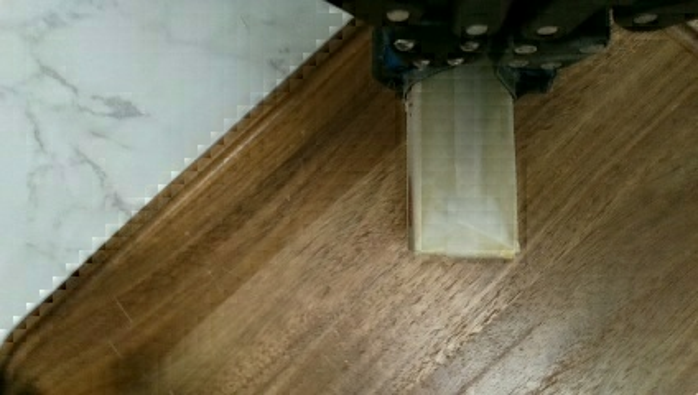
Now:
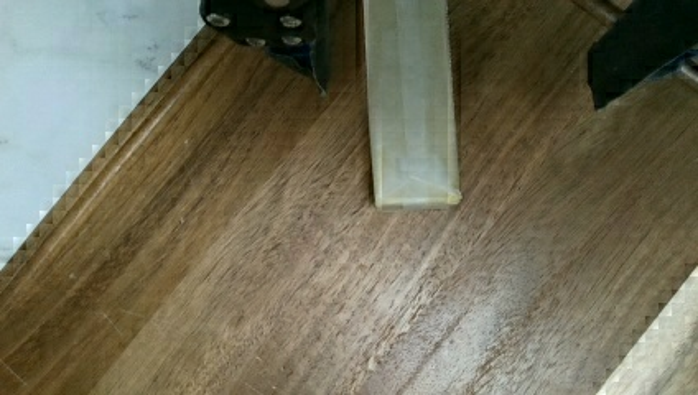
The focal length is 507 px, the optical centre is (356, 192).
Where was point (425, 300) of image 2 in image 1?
[500, 305]
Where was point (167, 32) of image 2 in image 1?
[298, 38]
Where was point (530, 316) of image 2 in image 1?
[603, 337]
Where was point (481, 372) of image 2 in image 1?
[546, 383]
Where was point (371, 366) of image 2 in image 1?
[439, 358]
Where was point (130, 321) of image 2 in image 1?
[230, 280]
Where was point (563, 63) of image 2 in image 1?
[664, 101]
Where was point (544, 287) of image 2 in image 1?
[620, 310]
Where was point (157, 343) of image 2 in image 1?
[249, 303]
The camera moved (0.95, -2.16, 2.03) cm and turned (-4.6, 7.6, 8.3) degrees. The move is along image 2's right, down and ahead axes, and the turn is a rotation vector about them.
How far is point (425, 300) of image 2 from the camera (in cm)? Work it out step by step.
Same point in image 1: (500, 305)
Lens distortion: small
With the camera's turn undone = (500, 305) rotated by (4.6, -7.6, -8.3) degrees = (440, 244)
Shift in y = 244 - 300 = -56 px
Pixels from centre = 244 - 192 = 52 px
Depth = (focal length * move down - pixels from centre * move ahead) / shift = (507 * (-2.16) - 52 * 2.03) / (-56) = (-1095.12 - 105.56) / (-56) = -1200.68 / (-56) = 21.4 cm
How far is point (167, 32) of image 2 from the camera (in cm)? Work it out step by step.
Same point in image 1: (298, 38)
Lens distortion: small
With the camera's turn undone = (298, 38) rotated by (4.6, -7.6, -8.3) degrees = (200, 3)
Shift in x = 200 - 167 = 33 px
Pixels from centre = 200 - 356 = -156 px
Depth = (focal length * move right - pixels from centre * move ahead) / shift = (507 * 0.95 - (-156) * 2.03) / 33 = (481.65 - (-316.68)) / 33 = 798.33 / 33 = 24.2 cm
